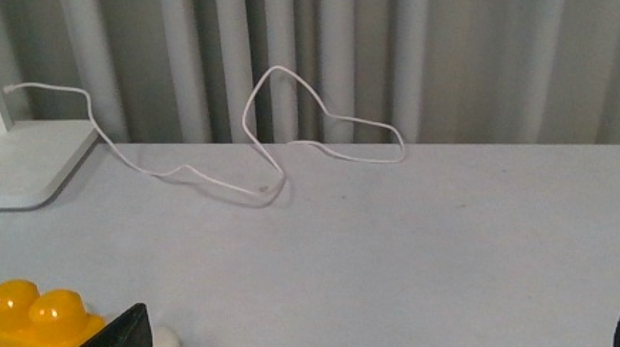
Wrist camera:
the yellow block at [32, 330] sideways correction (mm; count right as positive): -160
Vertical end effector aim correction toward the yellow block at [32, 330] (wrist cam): down
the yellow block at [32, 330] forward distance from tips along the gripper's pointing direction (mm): 140
